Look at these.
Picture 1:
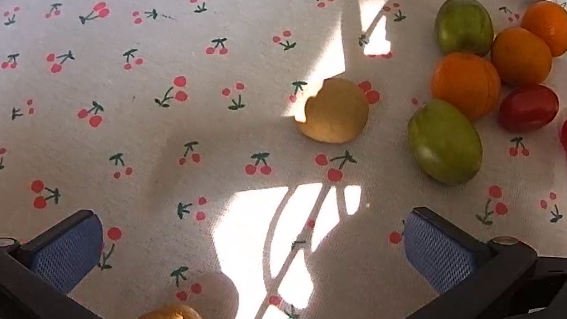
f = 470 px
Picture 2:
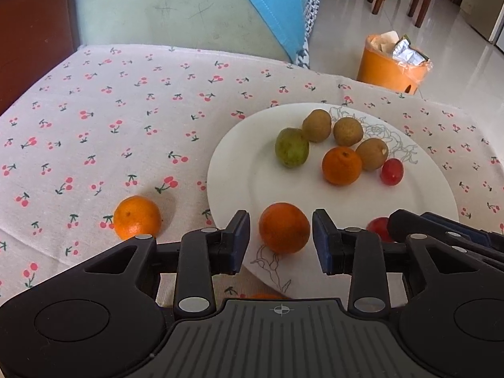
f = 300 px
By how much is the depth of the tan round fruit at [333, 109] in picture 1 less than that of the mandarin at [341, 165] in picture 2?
4.2 centimeters

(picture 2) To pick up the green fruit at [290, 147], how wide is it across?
~2.7 centimeters

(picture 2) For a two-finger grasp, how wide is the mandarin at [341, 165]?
~3.3 centimeters

